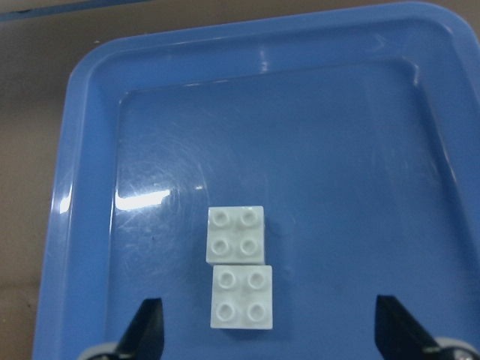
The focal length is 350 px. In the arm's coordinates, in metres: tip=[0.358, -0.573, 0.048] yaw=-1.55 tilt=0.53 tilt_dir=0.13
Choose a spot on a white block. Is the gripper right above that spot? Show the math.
White block: pixel (241, 286)
Where the gripper would land: (267, 308)
Offset right in the picture ≈ -0.014 m
Offset up in the picture ≈ 0.011 m
Picture right, in the arm's axes = (cos(yaw), sin(yaw)) = (cos(-1.55), sin(-1.55)) = (0.021, -1.000)
Picture up, in the arm's axes = (-sin(yaw), cos(yaw)) = (1.000, 0.021)
Move = offset right · picture right + offset up · picture up = -0.014 · (0.021, -1.000) + 0.011 · (1.000, 0.021) = (0.011, 0.014) m
Goal = tip + move = (0.358, -0.573) + (0.011, 0.014) = (0.369, -0.559) m
Length of the move = √(0.011² + 0.014²) = 0.018 m
Lined up (within 0.02 m)? 0.018 < 0.02, so yes
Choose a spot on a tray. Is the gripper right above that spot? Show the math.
Tray: pixel (334, 119)
Where the gripper would land: (267, 308)
Offset right in the picture ≈ 0.051 m
Offset up in the picture ≈ 0.121 m
Picture right, in the arm's axes = (cos(yaw), sin(yaw)) = (cos(-1.55), sin(-1.55)) = (0.021, -1.000)
Picture up, in the arm's axes = (-sin(yaw), cos(yaw)) = (1.000, 0.021)
Move = offset right · picture right + offset up · picture up = 0.051 · (0.021, -1.000) + 0.121 · (1.000, 0.021) = (0.122, -0.048) m
Goal = tip + move = (0.358, -0.573) + (0.122, -0.048) = (0.480, -0.621) m
Length of the move = √(0.122² + (-0.048)²) = 0.131 m
Lined up (within 0.02 m)? 0.131 ≥ 0.02, so no
